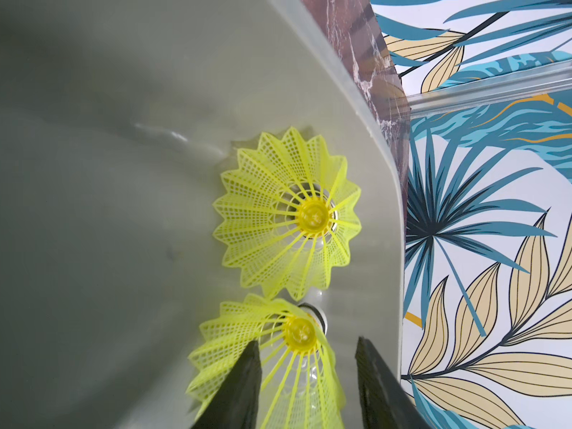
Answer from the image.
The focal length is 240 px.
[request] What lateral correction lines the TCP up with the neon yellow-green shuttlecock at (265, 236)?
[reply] 0.022 meters left
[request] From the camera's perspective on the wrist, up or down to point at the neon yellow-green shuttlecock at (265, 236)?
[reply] up
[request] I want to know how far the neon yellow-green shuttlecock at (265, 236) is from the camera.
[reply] about 0.120 meters
